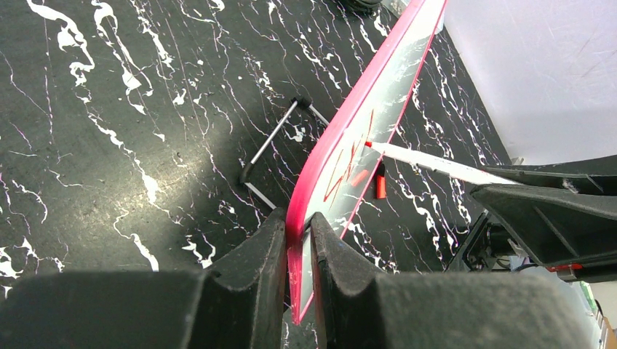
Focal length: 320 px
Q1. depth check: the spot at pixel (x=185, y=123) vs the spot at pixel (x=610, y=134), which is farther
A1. the spot at pixel (x=610, y=134)

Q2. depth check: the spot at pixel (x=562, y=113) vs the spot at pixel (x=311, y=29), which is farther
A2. the spot at pixel (x=562, y=113)

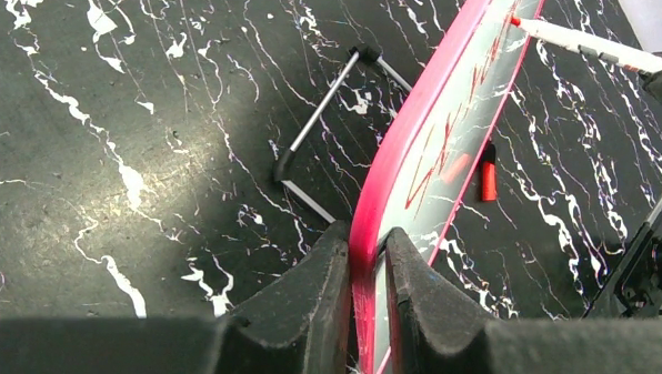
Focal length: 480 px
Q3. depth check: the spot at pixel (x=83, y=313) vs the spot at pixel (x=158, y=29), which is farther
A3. the spot at pixel (x=158, y=29)

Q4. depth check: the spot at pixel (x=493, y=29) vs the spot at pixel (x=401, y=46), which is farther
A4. the spot at pixel (x=401, y=46)

